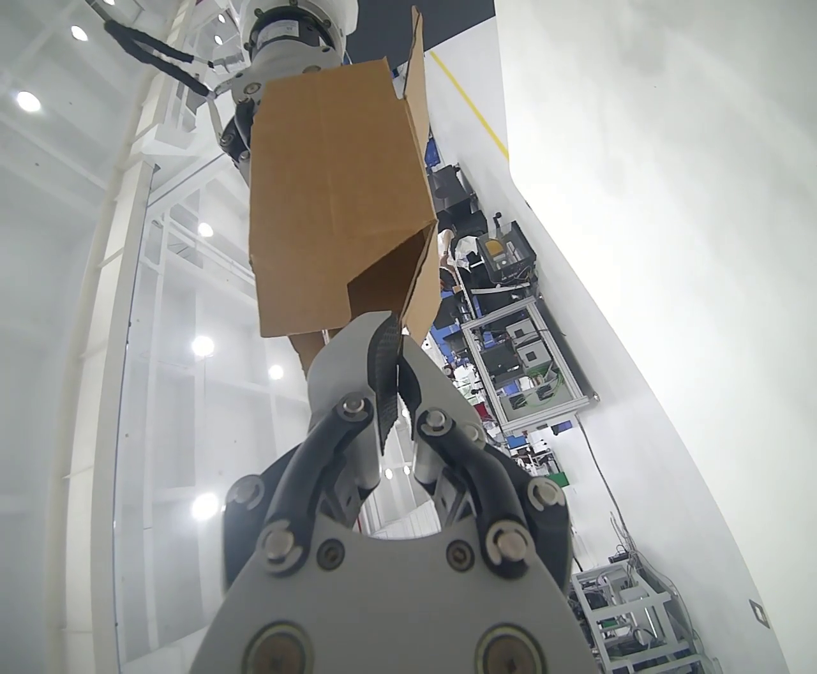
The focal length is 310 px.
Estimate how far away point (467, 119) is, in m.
3.106
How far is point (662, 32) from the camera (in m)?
0.200
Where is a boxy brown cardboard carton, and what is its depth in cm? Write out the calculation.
Location: (341, 211)
Edges: (250, 196), (427, 184)
Size in the image = sqrt((427 - 250)^2 + (196 - 184)^2) = 177 px
True size ≈ 7.7 cm
Depth = focal length * true size / size in the image = 310 * 7.7 / 177 = 13.5 cm
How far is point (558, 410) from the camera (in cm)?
275.4
